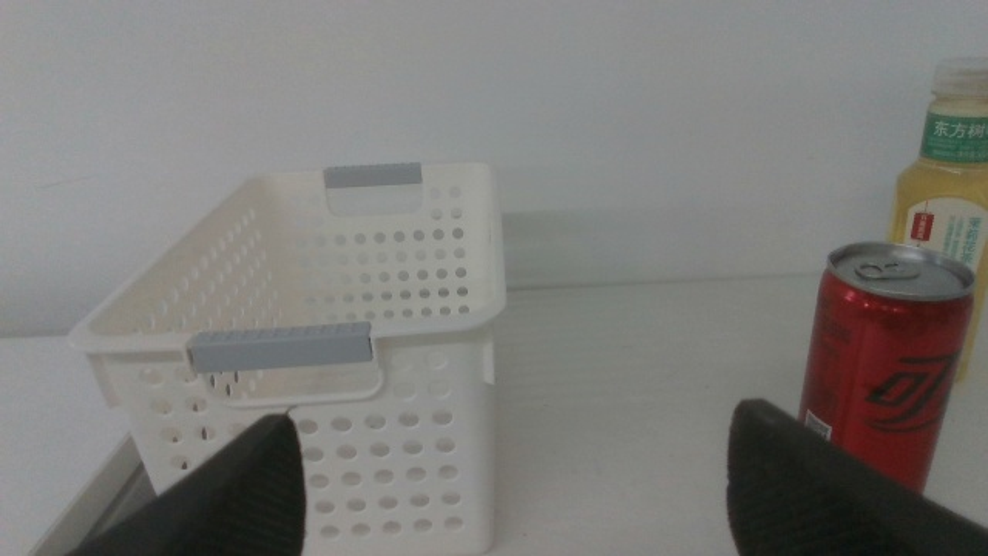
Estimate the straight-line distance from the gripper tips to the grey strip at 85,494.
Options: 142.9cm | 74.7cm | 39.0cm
39.0cm

